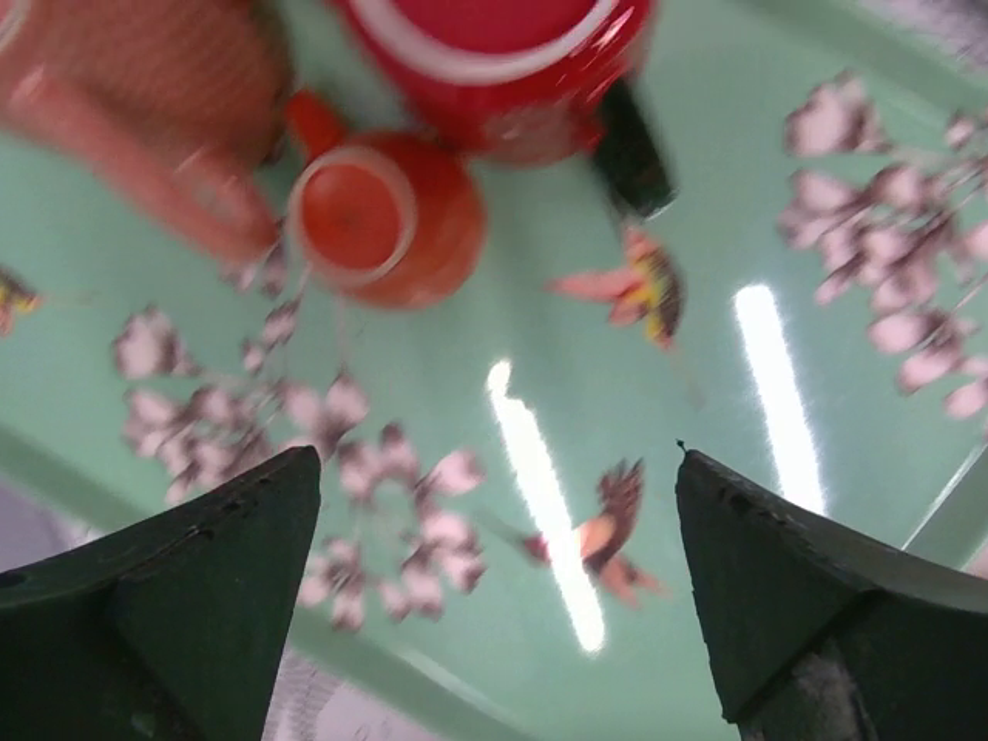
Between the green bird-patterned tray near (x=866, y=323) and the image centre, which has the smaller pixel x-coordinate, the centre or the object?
The centre

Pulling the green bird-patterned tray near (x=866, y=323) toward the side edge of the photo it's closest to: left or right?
Right

